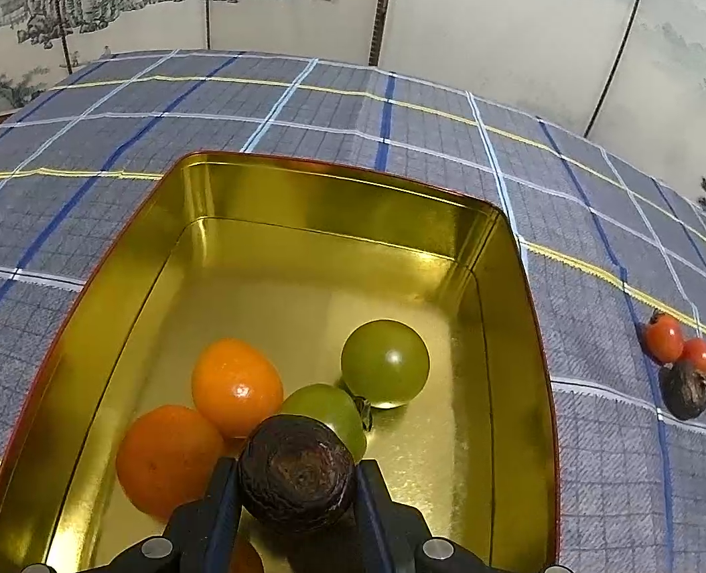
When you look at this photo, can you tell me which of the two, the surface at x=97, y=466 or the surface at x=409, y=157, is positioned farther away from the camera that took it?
Comparing the surface at x=409, y=157 and the surface at x=97, y=466, the more distant object is the surface at x=409, y=157.
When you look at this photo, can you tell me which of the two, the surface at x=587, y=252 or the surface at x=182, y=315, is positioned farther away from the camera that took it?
Comparing the surface at x=182, y=315 and the surface at x=587, y=252, the more distant object is the surface at x=587, y=252.
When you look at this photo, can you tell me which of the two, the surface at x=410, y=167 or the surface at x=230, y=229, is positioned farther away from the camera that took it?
Comparing the surface at x=230, y=229 and the surface at x=410, y=167, the more distant object is the surface at x=410, y=167.
